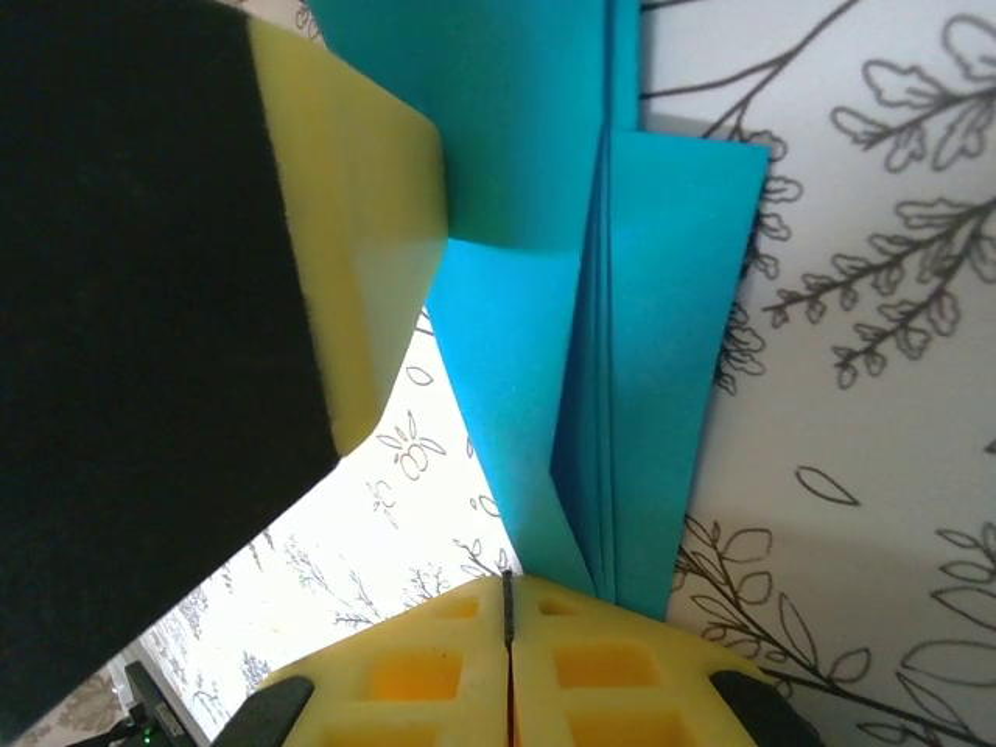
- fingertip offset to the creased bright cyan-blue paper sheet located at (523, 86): Right: 0.1 centimetres; up: 7.2 centimetres; forward: 0.2 centimetres.
